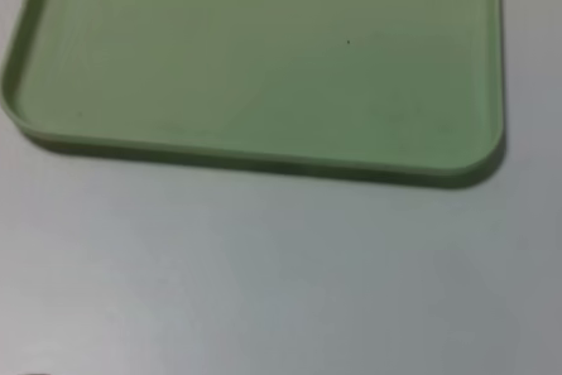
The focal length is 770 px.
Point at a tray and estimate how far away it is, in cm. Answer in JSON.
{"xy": [255, 53], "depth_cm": 43.8}
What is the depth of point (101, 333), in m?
0.360
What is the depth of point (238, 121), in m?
0.417
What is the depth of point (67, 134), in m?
0.397
